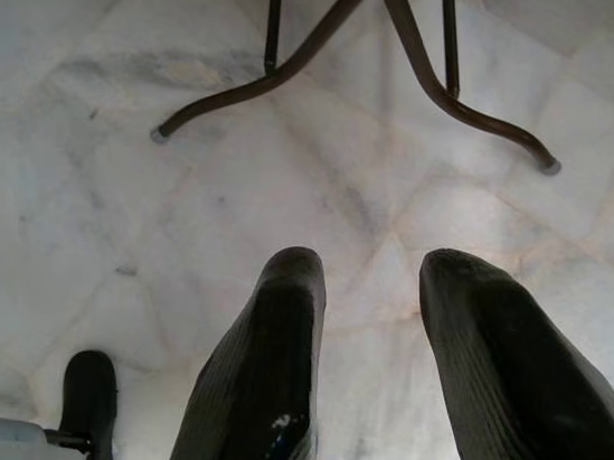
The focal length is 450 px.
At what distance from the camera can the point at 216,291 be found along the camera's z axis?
2.251ft

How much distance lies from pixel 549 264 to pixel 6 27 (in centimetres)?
106.9

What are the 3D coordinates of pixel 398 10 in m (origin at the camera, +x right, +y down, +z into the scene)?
(0.091, -0.218, 0.444)

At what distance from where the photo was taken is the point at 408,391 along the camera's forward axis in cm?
64.5

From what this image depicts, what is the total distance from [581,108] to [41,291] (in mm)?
966

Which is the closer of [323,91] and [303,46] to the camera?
[303,46]

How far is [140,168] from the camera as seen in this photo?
2.428 feet

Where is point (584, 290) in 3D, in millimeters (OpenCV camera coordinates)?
(428, 93, 688)

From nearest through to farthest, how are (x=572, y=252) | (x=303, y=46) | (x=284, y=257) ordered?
(x=284, y=257)
(x=303, y=46)
(x=572, y=252)

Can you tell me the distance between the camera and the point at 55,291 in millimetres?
686

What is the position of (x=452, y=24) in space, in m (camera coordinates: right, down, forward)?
(0.216, -0.307, 0.665)

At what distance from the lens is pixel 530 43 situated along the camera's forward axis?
0.853 metres

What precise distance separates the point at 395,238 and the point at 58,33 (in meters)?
0.738

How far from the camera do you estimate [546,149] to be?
2.276ft

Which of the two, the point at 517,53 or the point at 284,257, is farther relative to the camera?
the point at 517,53

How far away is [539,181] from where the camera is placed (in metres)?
0.736

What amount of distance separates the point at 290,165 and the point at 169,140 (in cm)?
21.1

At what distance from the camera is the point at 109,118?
771 mm

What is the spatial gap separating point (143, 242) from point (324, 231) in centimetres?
28.9

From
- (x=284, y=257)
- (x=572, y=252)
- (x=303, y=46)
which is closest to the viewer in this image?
(x=284, y=257)

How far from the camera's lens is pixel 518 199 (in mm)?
726

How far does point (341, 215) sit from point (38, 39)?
2.196 ft
